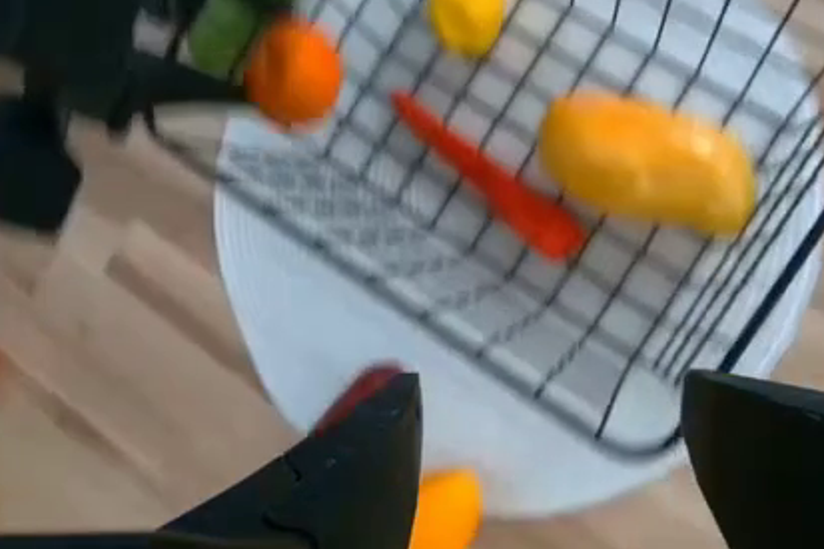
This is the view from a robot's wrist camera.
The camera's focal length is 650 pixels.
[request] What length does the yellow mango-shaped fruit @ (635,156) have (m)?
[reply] I make the yellow mango-shaped fruit @ (635,156) about 0.111 m.
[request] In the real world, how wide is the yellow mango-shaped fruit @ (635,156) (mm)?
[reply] 57 mm
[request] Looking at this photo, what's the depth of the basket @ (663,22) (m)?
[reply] The camera is 0.359 m from the basket @ (663,22).
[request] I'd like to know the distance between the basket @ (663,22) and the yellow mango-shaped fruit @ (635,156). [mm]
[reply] Estimated: 93 mm.
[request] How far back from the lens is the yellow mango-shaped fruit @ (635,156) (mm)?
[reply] 323 mm.
